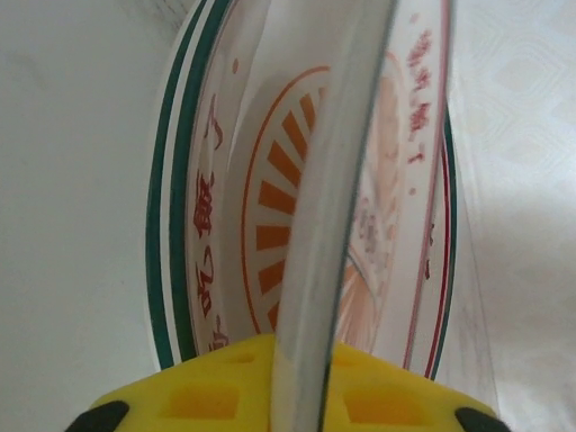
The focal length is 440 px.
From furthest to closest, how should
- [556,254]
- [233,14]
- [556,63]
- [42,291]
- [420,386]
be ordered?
1. [556,254]
2. [556,63]
3. [233,14]
4. [42,291]
5. [420,386]

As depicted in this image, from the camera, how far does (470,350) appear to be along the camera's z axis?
0.415 metres

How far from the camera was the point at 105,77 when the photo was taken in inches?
4.08

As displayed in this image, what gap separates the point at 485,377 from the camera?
1.542 feet

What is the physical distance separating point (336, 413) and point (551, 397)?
21.41 inches

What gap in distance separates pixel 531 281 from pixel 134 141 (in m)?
0.410

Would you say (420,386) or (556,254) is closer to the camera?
(420,386)

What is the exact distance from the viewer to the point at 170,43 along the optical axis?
0.120 metres

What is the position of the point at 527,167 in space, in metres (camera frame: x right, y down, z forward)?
(0.190, -0.039, 0.348)

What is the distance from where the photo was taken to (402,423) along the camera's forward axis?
0.069 metres

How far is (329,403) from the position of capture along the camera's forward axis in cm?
6.4

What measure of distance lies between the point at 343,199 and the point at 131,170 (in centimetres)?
6.8

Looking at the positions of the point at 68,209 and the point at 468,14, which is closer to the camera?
the point at 68,209

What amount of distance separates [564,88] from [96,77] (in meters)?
0.316

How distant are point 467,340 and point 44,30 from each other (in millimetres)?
408

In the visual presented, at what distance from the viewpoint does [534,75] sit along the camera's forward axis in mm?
308

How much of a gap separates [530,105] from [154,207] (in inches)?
12.28

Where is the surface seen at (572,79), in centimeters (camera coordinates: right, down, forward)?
(19.4, -9.3, 29.9)

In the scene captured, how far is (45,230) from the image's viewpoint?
9.2 centimetres

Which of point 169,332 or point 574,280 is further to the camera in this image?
point 574,280

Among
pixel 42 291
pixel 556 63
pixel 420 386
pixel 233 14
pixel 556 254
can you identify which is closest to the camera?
pixel 420 386

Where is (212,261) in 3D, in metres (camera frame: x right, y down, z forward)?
(-0.019, 0.011, 0.109)

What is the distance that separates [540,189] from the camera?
35.4 cm
